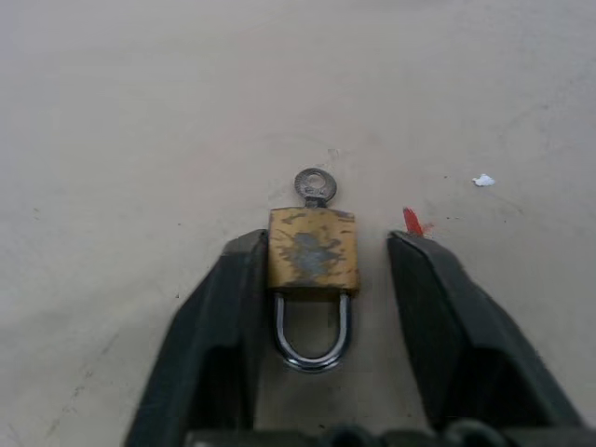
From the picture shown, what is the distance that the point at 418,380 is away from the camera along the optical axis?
0.284ft

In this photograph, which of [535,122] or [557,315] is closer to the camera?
[557,315]

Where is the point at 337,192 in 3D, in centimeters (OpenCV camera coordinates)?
(1.2, -1.0, 11.1)

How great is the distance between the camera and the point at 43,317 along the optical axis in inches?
3.61

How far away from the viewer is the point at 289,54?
5.71 inches

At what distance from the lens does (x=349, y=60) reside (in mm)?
144

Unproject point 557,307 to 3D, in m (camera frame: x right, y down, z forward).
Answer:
(0.066, 0.021, 0.093)

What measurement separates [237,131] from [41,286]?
0.239 ft

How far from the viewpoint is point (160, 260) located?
0.327ft

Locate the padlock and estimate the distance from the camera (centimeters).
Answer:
(313,249), 10.0 centimeters

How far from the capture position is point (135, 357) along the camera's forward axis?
0.087 m

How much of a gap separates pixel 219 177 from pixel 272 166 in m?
0.017

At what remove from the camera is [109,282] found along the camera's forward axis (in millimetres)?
97

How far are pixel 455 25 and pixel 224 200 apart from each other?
13.0cm

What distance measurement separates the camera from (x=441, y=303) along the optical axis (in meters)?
0.073

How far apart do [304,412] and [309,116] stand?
9.3 centimetres
